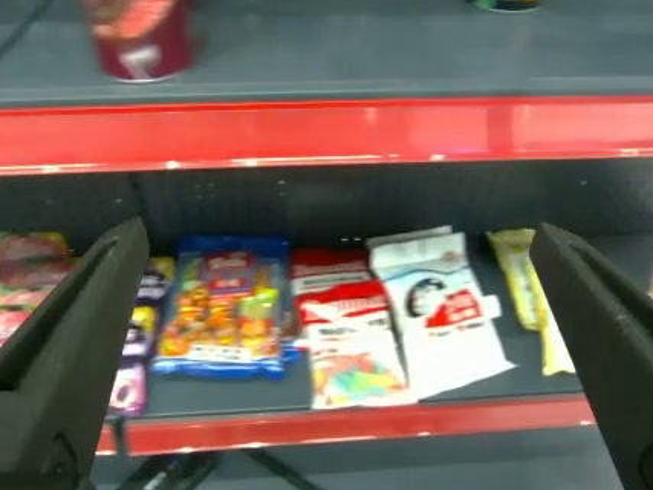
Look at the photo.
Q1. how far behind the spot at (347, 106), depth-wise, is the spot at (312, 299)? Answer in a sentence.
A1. Along the optical axis, the spot at (312, 299) is offset behind the spot at (347, 106) by 36 centimetres.

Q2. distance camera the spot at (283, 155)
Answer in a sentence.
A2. In camera coordinates, the spot at (283, 155) has a depth of 33 centimetres.

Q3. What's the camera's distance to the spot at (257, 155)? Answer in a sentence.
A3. The spot at (257, 155) lies at roughly 32 centimetres from the camera.

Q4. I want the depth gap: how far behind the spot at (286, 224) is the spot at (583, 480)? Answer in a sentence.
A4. How much farther the spot at (583, 480) is than the spot at (286, 224) from the camera: 19 centimetres.

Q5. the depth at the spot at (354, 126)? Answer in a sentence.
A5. Along the camera's viewing axis, the spot at (354, 126) is 32 centimetres out.

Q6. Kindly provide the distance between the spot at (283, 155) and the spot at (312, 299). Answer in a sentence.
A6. From the spot at (283, 155) to the spot at (312, 299) it is 38 centimetres.

